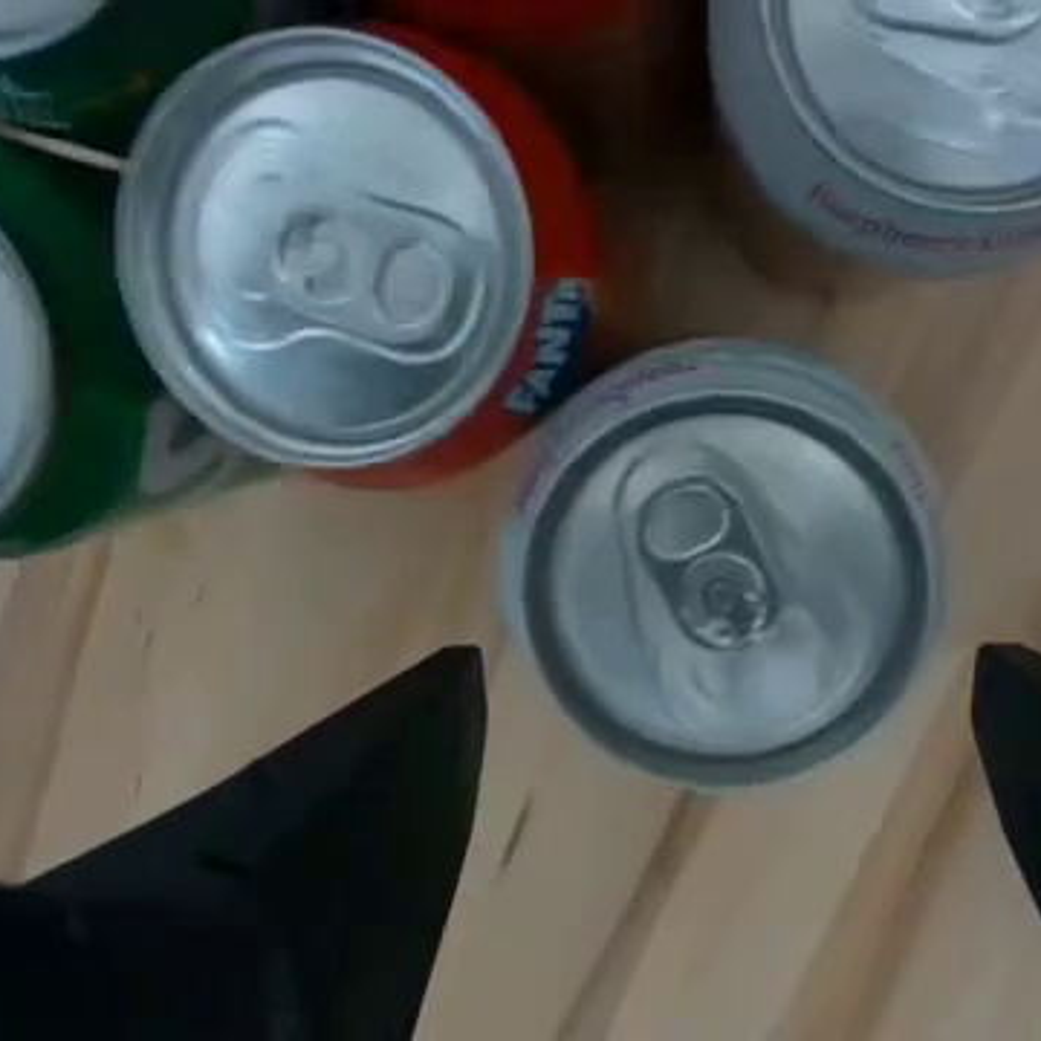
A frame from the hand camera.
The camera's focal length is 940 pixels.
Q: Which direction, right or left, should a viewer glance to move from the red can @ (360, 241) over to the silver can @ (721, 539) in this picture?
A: Right.
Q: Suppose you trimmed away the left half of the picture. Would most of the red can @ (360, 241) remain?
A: No.
